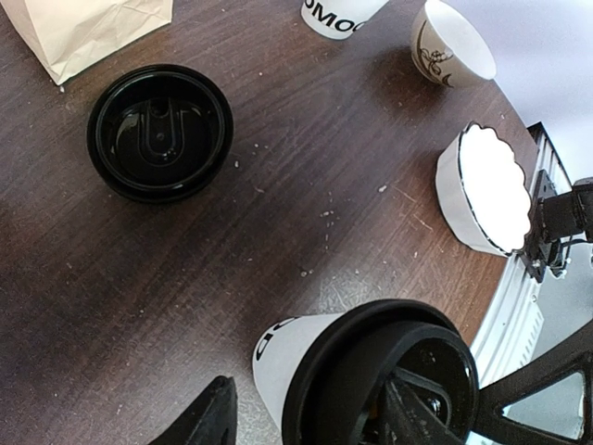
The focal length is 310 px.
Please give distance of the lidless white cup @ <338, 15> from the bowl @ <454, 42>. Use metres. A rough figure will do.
0.17

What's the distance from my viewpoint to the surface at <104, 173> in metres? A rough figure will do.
0.15

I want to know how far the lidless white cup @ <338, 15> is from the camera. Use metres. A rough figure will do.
0.24

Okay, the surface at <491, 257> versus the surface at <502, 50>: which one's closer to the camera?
surface at <491, 257>

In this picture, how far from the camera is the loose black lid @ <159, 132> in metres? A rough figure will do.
0.18

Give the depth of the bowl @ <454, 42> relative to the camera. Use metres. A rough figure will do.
0.31

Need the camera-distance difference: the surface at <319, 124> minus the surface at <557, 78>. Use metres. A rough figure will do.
-0.13

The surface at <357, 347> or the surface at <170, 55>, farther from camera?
surface at <170, 55>

